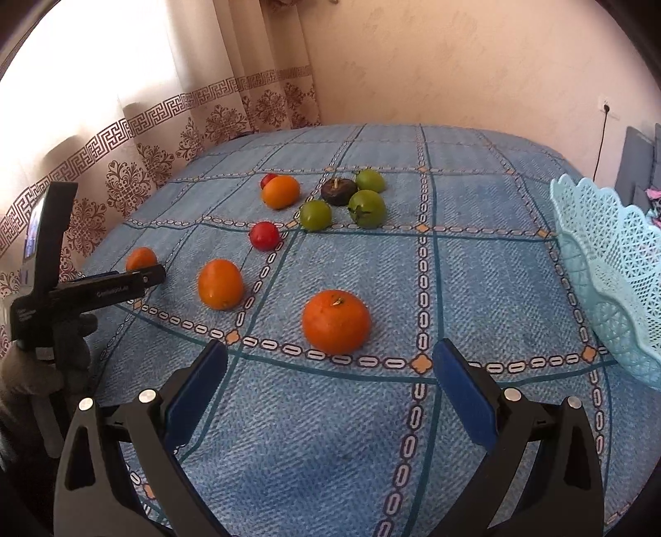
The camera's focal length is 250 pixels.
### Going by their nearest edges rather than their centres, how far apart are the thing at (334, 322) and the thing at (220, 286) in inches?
2.3 inches

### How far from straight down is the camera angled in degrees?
46°

